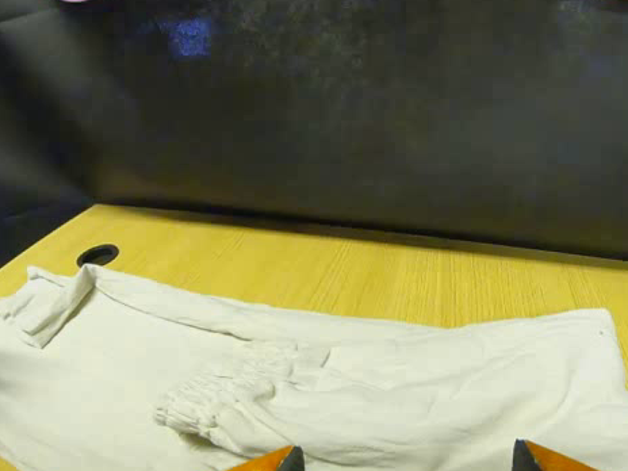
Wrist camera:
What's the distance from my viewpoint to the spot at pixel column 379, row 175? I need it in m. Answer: approximately 0.498 metres
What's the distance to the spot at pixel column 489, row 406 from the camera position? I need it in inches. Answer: approximately 8.6 inches
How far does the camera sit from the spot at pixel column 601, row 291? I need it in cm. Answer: approximately 40.2 centimetres
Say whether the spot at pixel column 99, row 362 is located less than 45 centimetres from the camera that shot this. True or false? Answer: true
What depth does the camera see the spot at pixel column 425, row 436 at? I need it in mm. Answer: approximately 200 millimetres
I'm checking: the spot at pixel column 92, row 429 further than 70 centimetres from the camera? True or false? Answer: false
